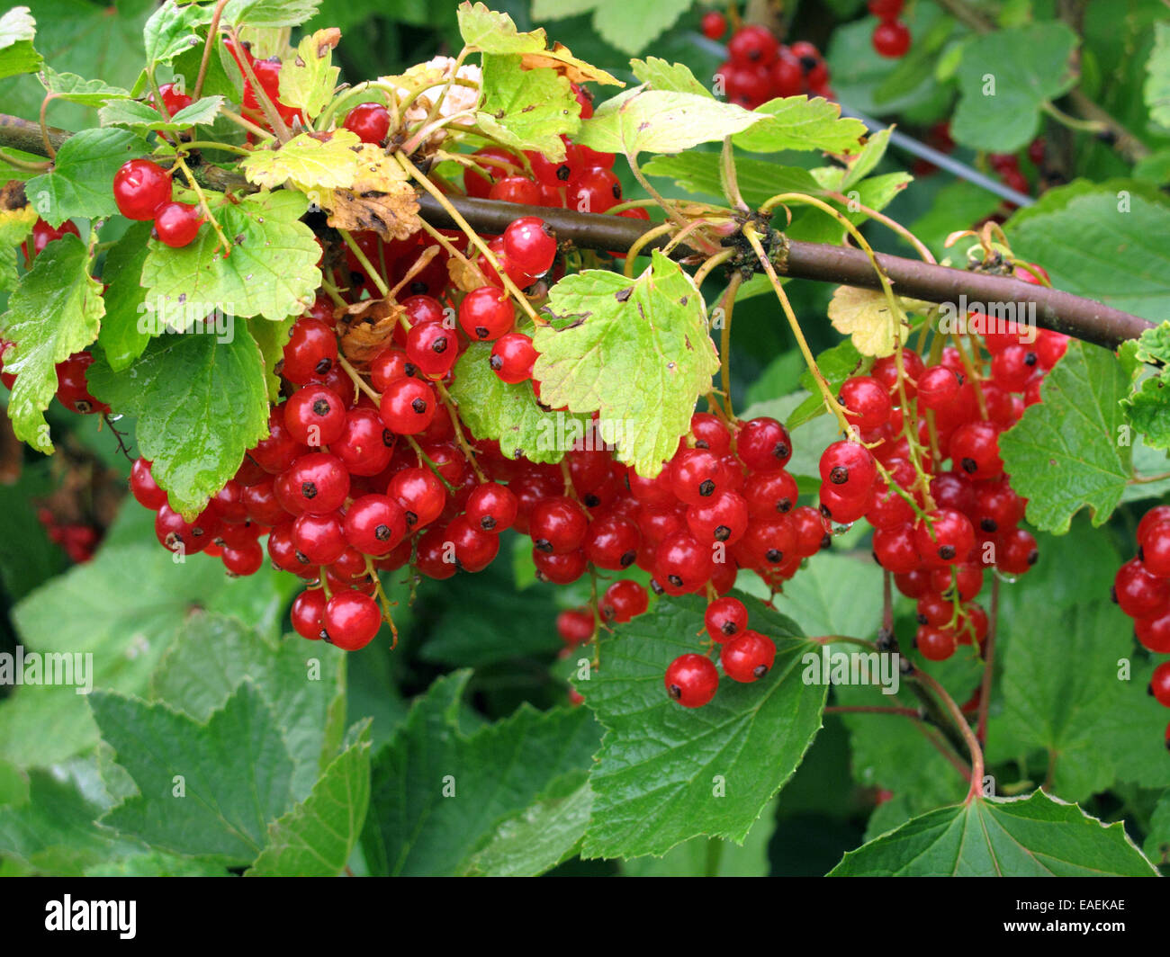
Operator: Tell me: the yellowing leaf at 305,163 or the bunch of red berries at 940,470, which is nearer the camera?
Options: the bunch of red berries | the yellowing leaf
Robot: the yellowing leaf
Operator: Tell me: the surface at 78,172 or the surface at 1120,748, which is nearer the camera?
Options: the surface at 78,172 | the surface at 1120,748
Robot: the surface at 78,172
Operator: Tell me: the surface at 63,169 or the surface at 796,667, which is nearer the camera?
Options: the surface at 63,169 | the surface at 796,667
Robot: the surface at 63,169
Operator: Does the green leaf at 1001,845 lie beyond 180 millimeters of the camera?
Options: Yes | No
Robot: Yes
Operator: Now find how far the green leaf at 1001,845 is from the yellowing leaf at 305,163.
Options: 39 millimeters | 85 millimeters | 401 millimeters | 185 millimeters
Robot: 185 millimeters
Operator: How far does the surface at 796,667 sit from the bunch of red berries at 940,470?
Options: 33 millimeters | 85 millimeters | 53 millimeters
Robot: 53 millimeters
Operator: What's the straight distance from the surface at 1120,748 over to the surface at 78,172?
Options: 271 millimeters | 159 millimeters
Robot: 271 millimeters
